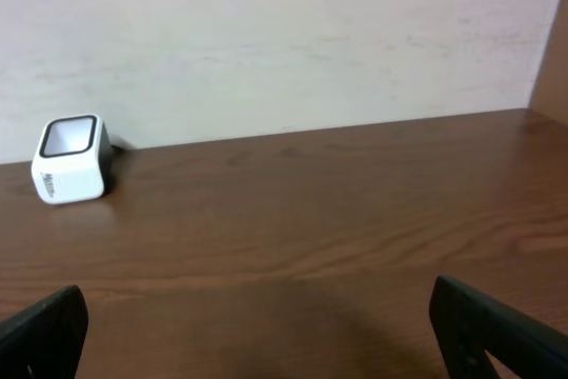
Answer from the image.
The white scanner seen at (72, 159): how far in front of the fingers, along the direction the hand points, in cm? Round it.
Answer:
The white scanner seen at (72, 159) is 34 cm ahead.
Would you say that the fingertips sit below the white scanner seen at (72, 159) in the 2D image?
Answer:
Yes.
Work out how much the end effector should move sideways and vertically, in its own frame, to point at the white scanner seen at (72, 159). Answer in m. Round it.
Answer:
The sideways and vertical offset from the gripper's axis to the white scanner seen at (72, 159) is 0.24 m to the left and 0.08 m down.
